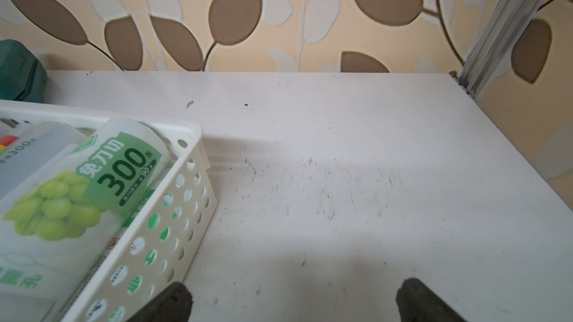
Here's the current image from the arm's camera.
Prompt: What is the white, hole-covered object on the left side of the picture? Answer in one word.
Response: Basket

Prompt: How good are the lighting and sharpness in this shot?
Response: The lighting is soft and fairly even, and the picture is a little soft but clear enough to make out the large print and the marks on the surface.

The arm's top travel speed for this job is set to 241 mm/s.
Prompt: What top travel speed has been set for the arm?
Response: 241 mm/s

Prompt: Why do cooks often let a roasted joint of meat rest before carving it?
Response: Resting lets the juices settle back through the meat, so less runs out when it is cut.

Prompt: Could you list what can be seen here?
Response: There is a white basket holding packages, a scuffed white surface, leaf-patterned wallpaper, a dark green object at the left edge, a metallic strip at the upper right, and two dark gripper tips at the bottom.

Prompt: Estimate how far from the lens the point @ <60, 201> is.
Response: The point @ <60, 201> is at a depth of 0.118 m.

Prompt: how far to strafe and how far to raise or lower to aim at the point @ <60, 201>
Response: Before approaching the point @ <60, 201>, the arm must first move 0.125 m left and 0.022 m up.

